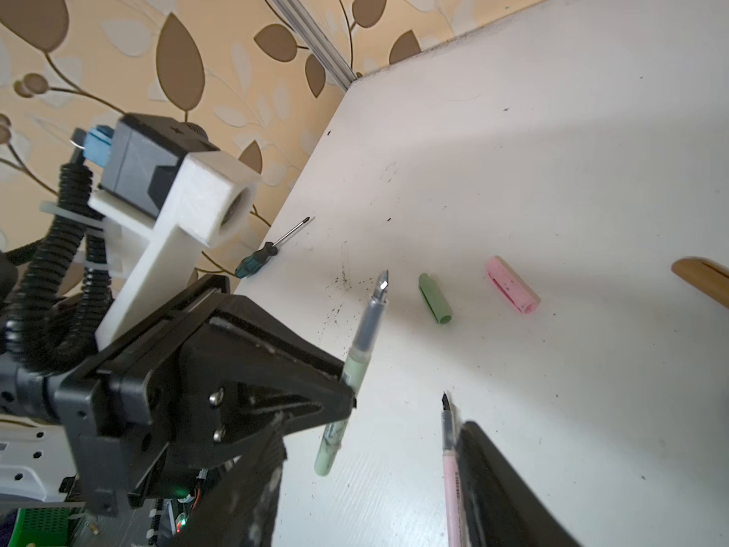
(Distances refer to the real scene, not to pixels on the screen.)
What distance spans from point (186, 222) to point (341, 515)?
28.7 cm

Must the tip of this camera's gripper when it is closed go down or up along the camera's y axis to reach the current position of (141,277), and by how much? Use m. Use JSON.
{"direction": "up", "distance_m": 0.047}

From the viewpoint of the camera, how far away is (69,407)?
109 mm

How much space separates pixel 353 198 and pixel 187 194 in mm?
405

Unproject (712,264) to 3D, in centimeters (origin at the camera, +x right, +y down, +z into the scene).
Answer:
(21.8, -0.6, 18.7)

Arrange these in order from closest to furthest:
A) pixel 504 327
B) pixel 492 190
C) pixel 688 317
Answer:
pixel 688 317, pixel 504 327, pixel 492 190

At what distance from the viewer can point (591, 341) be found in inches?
8.47

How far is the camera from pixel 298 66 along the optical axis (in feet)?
2.37

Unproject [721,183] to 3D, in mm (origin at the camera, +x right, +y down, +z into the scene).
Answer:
(245, -58, 203)

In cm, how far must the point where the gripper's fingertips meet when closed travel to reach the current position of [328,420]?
6.7

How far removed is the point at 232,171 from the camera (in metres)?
0.12

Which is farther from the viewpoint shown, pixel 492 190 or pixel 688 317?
pixel 492 190

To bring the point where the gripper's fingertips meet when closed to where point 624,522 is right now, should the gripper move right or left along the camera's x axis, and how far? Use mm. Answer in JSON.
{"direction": "right", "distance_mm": 145}

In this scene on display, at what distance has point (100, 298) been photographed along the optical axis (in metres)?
0.14

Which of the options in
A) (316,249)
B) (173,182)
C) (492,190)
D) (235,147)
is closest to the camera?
(173,182)

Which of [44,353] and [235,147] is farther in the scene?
[235,147]

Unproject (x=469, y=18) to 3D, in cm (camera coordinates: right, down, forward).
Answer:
(17.9, -40.5, 50.5)

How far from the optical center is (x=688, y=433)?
0.17 m

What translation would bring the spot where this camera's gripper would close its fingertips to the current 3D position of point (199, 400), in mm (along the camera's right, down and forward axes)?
(-74, 5, 43)

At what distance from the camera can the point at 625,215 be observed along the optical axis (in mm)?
233

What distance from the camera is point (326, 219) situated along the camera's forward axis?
1.753ft

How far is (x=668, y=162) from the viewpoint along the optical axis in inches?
9.01

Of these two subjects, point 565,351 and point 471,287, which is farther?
point 471,287

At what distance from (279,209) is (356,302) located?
1.517 ft

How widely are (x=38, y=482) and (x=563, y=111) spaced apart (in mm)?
629

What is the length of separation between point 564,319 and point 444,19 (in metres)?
0.54

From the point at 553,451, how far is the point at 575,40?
404mm
